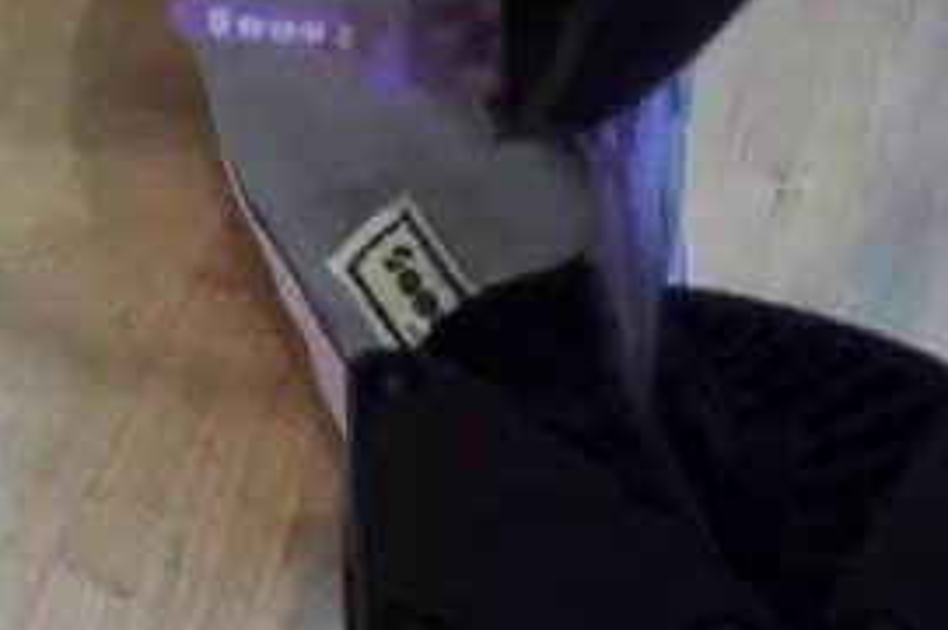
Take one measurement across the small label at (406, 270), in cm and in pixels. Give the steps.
True size ~ 1.7 cm
Opposite edges: (361, 304), (443, 245)
Size in pixels = sqrt((443 - 361)**2 + (304 - 245)**2) = 101 px
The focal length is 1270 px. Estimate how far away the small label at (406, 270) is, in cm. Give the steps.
Distance = focal length * true size / size in pixels = 1270 * 1.7 / 101 = 21.4 cm
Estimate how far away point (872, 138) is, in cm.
32.3
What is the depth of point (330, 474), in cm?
27.7
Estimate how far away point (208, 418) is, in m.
0.281
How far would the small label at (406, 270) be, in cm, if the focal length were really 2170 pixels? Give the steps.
Distance = focal length * true size / size in pixels = 2170 * 1.7 / 101 = 36.5 cm
